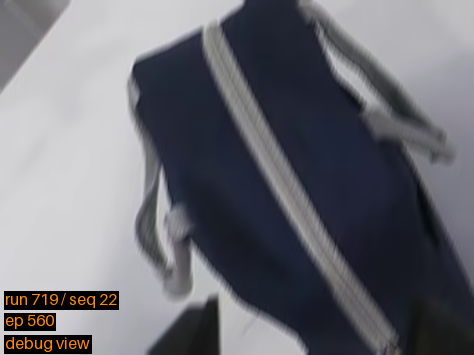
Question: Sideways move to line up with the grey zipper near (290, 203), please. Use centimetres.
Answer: 0.6 cm left

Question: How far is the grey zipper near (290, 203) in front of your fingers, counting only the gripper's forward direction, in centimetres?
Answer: 22.0 cm

